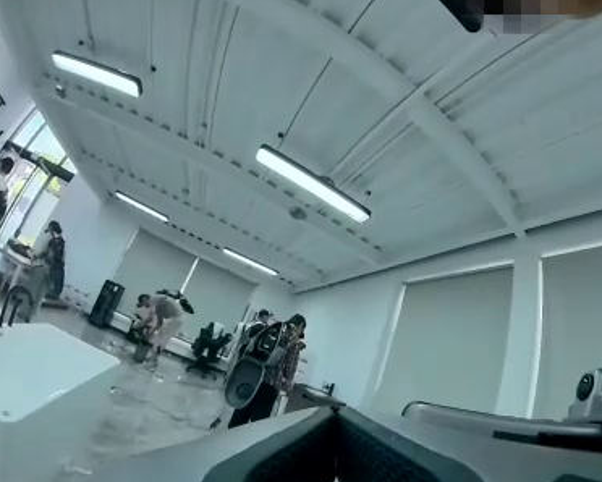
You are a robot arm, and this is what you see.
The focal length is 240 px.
**Give me the depth of the spot at pixel (173, 431).
A: 6.2 ft
B: 12.5 ft**
A

**Has the spot at pixel (440, 217) got more than 4 ft of space between it and the camera?
A: Yes
B: No**
A

**The spot at pixel (444, 343) is how far from the camera?
A: 7.0 ft
B: 3.2 ft**
A

**Any idea how far the spot at pixel (444, 343) is from the spot at pixel (300, 253)?
A: 10.2 ft
B: 5.3 ft**
A

**how far away is the spot at pixel (300, 253) from the camera in this shot
A: 15.5 ft
B: 1.9 ft
C: 7.7 ft
D: 3.8 ft**
A

**What's the distance to the spot at pixel (293, 133) from the camera position?
A: 7.5 ft
B: 4.3 ft**
A

**Is the spot at pixel (515, 337) more than 4 ft from where the picture was taken?
A: Yes
B: No**
A

**what is distance of the spot at pixel (154, 201) to the camera
A: 22.2 ft
B: 10.4 ft
C: 15.2 ft**
C

